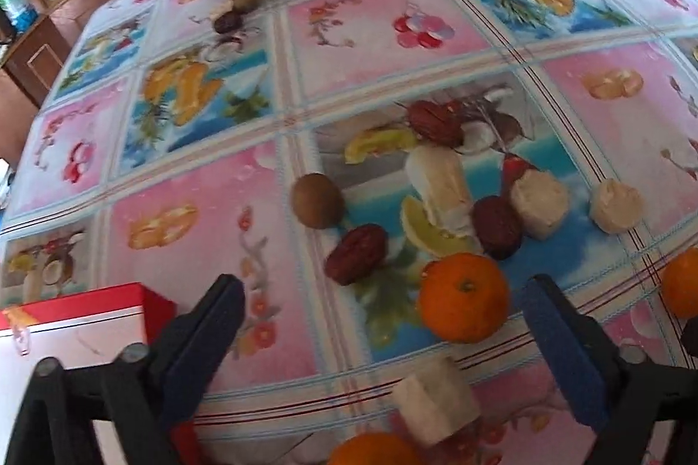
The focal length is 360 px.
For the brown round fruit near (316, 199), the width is 0.9in.
